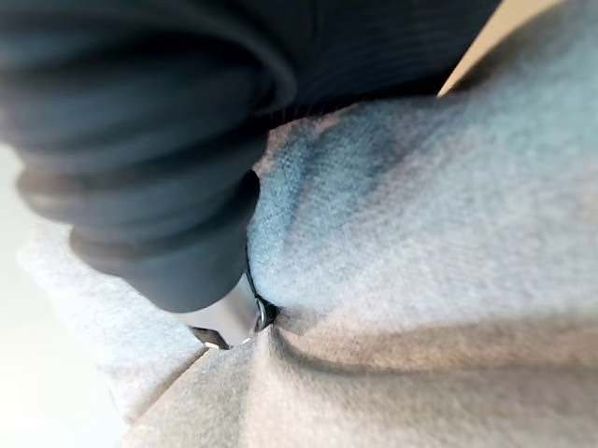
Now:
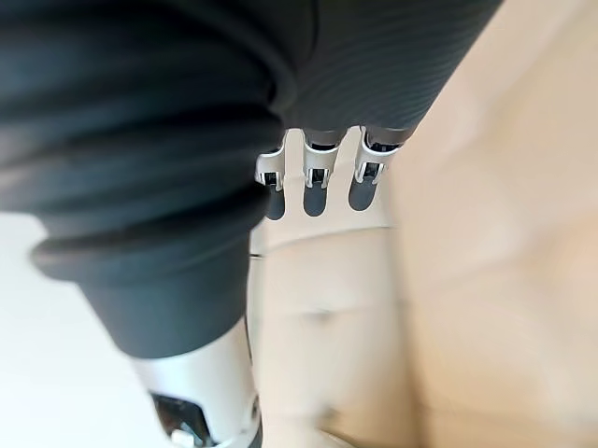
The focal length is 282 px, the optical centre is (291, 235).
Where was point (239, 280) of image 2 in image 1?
on the gripper
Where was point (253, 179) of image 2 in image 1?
on the gripper
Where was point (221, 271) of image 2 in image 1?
on the gripper
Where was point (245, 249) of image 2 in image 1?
on the gripper
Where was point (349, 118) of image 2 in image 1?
on the gripper
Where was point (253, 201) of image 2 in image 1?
on the gripper
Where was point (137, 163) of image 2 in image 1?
on the gripper
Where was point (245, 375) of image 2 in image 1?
on the gripper
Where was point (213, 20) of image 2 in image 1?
on the gripper
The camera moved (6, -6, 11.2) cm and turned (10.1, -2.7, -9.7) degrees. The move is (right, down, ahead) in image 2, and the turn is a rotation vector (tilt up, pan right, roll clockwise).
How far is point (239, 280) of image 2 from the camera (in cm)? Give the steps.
Same point in image 1: it moves with the camera, so can't triangulate
Depth ≈ 6.7 cm
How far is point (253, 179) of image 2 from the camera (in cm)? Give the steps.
Same point in image 1: it moves with the camera, so can't triangulate
Depth ≈ 6.3 cm
